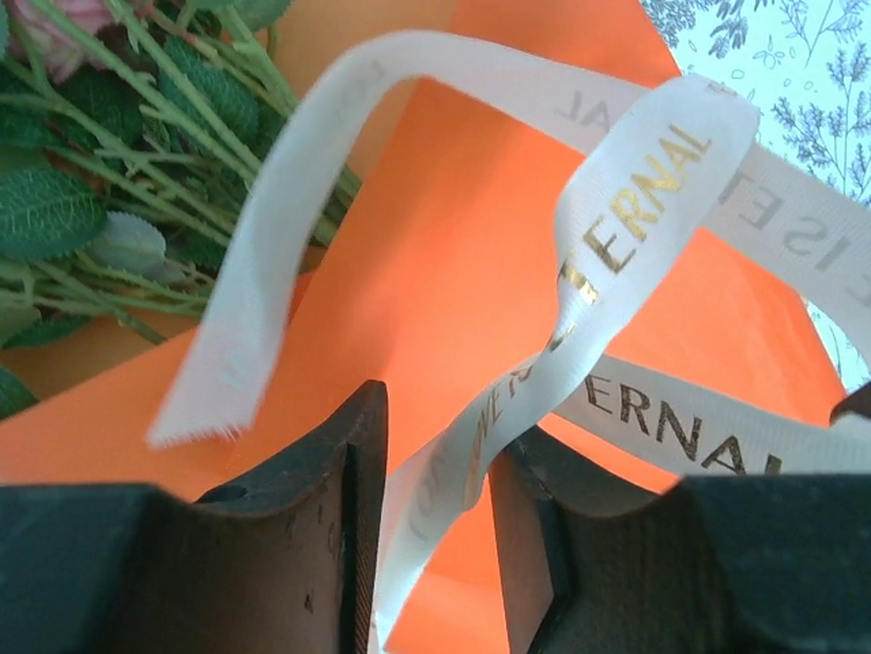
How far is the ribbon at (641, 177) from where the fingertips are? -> 79 millimetres.
